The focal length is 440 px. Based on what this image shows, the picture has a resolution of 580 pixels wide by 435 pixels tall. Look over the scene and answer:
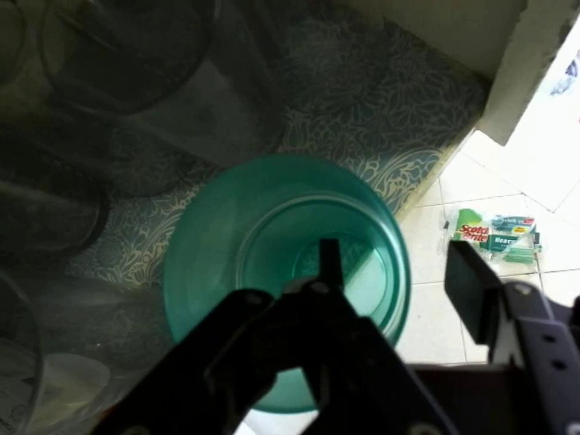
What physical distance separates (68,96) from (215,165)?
11.3cm

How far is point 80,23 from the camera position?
8.55 inches

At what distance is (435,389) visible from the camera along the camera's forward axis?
8.8 centimetres

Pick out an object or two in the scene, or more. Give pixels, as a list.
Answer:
- clear glasses (209,103)

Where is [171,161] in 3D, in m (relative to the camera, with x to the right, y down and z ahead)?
(-0.083, -0.040, 0.317)

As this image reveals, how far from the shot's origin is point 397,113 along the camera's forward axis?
0.289 m

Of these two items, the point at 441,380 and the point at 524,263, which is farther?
the point at 524,263

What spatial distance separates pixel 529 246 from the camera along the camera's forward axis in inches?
22.65

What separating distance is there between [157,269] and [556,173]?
53.9cm

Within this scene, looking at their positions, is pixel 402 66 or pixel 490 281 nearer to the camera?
pixel 490 281

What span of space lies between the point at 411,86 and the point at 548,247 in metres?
0.408

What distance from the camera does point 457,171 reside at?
62.6 cm

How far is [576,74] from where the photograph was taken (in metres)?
0.715

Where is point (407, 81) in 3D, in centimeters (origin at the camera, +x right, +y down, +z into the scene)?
(7.8, -9.0, 29.0)

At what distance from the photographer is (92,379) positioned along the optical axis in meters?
0.225

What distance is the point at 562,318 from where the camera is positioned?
0.117 meters
